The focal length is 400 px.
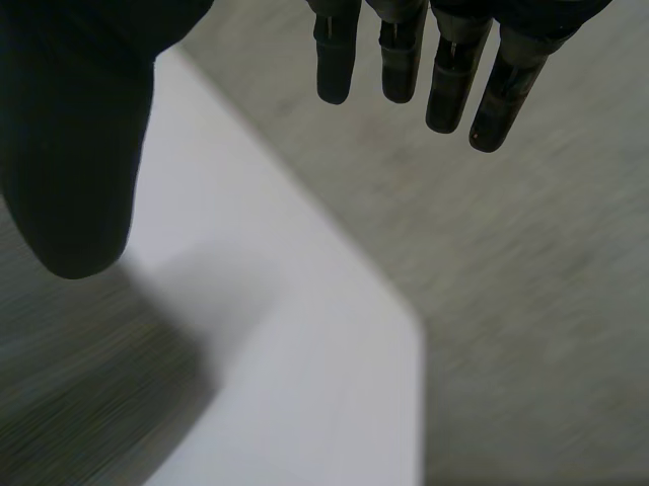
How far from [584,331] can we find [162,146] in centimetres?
69.7

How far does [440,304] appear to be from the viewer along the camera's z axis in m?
0.695

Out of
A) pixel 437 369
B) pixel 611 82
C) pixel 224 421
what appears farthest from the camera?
pixel 437 369

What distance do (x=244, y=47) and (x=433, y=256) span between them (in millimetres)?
456

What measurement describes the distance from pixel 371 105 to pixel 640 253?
0.462 metres

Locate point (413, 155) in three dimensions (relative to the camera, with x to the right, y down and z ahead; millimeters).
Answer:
(144, -132, 624)

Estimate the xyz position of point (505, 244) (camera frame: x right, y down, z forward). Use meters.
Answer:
(0.295, 0.008, 0.637)

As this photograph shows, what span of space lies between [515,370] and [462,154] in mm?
399

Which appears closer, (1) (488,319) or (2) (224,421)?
(2) (224,421)

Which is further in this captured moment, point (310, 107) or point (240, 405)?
point (310, 107)

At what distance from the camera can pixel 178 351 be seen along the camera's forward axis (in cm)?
33.4

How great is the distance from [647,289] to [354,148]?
502 mm

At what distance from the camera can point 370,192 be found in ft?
2.161

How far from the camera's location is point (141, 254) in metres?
0.350

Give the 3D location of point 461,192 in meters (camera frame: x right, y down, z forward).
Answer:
(0.221, -0.074, 0.626)

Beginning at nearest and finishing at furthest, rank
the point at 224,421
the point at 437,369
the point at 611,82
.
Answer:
1. the point at 224,421
2. the point at 611,82
3. the point at 437,369

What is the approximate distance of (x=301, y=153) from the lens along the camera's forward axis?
0.663 metres

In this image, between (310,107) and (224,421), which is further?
(310,107)

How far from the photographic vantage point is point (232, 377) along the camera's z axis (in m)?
0.360

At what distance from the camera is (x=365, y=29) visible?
1.905 ft

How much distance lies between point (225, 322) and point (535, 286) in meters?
0.513

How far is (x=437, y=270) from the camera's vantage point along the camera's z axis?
677mm

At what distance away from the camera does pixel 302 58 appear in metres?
0.613
